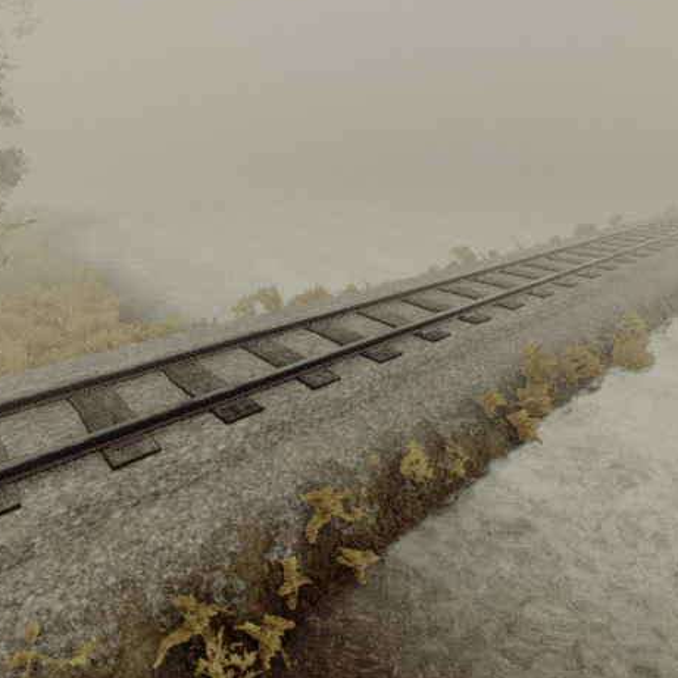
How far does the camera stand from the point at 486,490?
20.7ft

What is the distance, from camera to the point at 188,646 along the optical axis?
4033mm

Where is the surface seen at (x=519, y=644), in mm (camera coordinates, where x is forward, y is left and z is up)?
(4402, -1593, -2686)

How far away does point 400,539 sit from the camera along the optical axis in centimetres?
541

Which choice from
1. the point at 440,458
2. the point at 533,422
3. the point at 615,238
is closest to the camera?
the point at 440,458

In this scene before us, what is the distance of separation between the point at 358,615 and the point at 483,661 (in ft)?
3.66

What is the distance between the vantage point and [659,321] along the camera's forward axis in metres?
11.9

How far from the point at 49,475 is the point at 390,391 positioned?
4486 millimetres

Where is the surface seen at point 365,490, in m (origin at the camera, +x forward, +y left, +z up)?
(5.53, -0.29, -1.71)

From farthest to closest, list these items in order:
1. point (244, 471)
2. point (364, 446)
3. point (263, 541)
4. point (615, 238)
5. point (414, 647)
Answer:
point (615, 238), point (364, 446), point (244, 471), point (263, 541), point (414, 647)

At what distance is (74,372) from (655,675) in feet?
26.5

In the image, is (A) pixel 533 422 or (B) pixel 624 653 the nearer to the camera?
(B) pixel 624 653

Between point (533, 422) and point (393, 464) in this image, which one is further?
point (533, 422)

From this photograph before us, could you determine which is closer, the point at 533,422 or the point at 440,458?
the point at 440,458

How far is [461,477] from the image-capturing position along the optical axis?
20.6 ft

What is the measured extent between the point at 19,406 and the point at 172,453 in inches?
95.5

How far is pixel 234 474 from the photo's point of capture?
5436 mm

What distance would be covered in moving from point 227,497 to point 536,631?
3.18 metres

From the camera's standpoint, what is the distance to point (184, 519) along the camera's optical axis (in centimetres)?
479

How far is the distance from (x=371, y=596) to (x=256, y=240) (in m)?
19.6

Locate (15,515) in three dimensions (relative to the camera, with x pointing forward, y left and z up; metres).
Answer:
(4.58, 3.10, -1.67)

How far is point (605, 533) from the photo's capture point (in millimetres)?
5729
